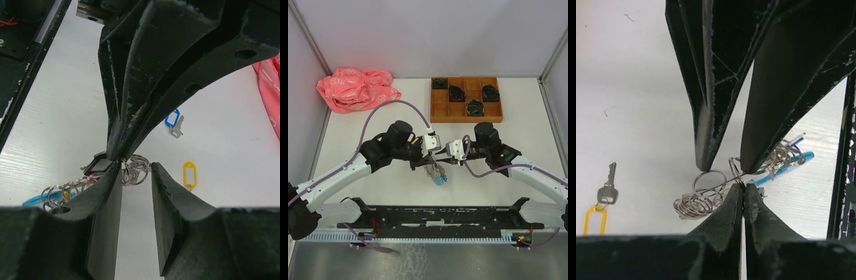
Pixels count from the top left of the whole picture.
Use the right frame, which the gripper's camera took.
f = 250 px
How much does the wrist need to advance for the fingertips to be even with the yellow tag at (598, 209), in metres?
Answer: 0.07
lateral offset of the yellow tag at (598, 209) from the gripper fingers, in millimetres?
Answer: 180 left
